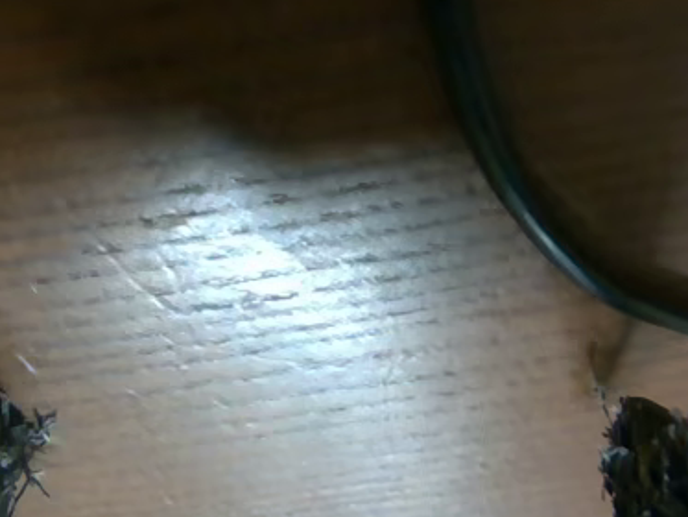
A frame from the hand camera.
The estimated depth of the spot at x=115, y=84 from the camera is 6.5 cm.
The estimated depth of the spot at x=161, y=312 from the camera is 8.5 cm.
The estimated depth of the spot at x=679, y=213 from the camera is 8.6 cm.
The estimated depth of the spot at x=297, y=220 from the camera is 7.9 cm.
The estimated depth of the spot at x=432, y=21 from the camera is 6.6 cm.
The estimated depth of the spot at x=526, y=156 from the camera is 7.8 cm.
